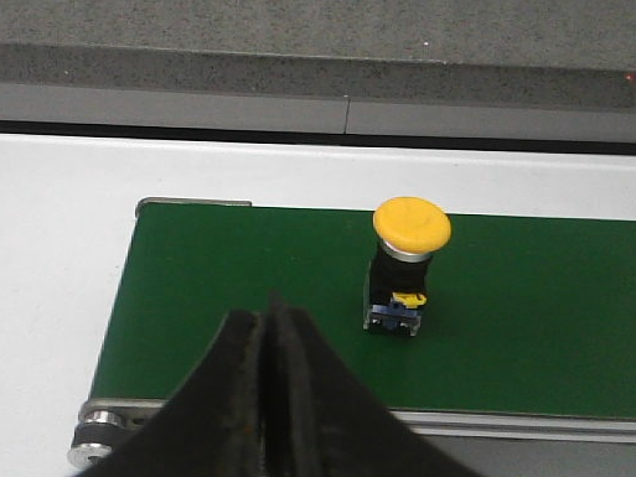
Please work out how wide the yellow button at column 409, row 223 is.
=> About 1.4in.
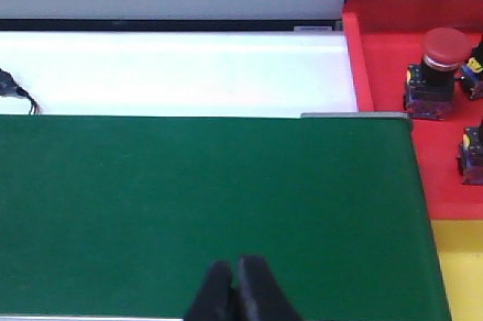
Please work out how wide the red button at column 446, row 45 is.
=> About 1.4in.
